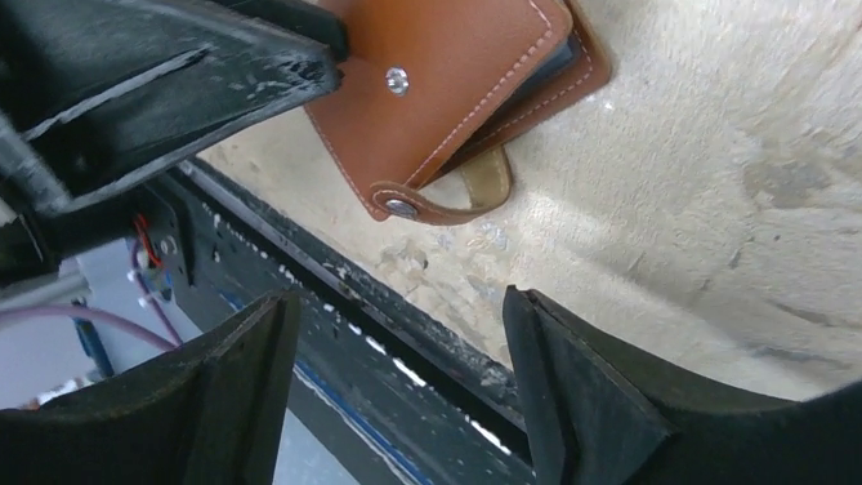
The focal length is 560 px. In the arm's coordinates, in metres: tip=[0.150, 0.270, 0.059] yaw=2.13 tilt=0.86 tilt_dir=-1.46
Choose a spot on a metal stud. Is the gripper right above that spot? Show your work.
Metal stud: at (394, 75)
Going straight down, the gripper lands at: (519, 215)
Error right in the image ≈ -0.030 m
Error up in the image ≈ 0.045 m
Image right, in the arm's axes = (cos(yaw), sin(yaw)) = (cos(2.13), sin(2.13)) = (-0.531, 0.848)
Image up, in the arm's axes = (-sin(yaw), cos(yaw)) = (-0.848, -0.531)
Move = error right × image right + error up × image up = -0.030 × (-0.531, 0.848) + 0.045 × (-0.848, -0.531) = (-0.022, -0.049) m
New position = tip + move = (0.150, 0.270) + (-0.022, -0.049) = (0.128, 0.221) m
Distance to move = √((-0.022)² + (-0.049)²) = 0.054 m
Lined up (within 0.02 m)? 0.054 ≥ 0.02, so no
